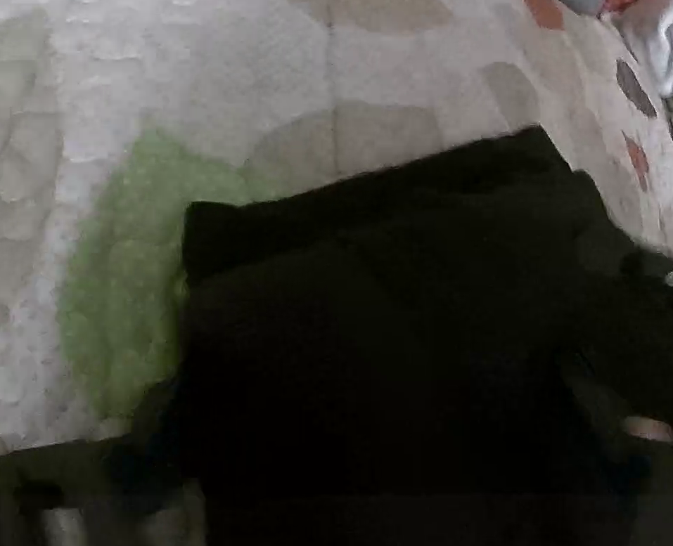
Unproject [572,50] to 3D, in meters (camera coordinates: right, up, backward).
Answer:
(0.213, 0.198, -0.310)

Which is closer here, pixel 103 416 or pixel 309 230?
pixel 103 416

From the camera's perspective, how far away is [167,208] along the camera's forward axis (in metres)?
0.125

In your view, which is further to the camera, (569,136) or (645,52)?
(645,52)

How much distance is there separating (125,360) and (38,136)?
3.03 inches

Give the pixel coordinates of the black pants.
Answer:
(396, 310)

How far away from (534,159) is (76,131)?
7.35 inches

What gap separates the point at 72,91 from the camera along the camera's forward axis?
120 millimetres

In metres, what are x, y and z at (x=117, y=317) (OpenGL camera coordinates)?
(-0.062, -0.014, -0.110)

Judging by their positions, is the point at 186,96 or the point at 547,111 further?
the point at 547,111

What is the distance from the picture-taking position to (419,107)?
185 millimetres

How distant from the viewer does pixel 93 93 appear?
0.123 metres

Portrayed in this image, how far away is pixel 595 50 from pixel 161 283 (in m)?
0.455

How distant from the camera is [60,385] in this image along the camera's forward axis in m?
0.097

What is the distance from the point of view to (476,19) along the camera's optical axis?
0.240m

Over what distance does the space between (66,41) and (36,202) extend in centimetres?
6.7

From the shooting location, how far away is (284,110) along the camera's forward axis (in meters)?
0.154

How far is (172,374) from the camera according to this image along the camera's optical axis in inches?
4.41

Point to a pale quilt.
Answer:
(30, 85)
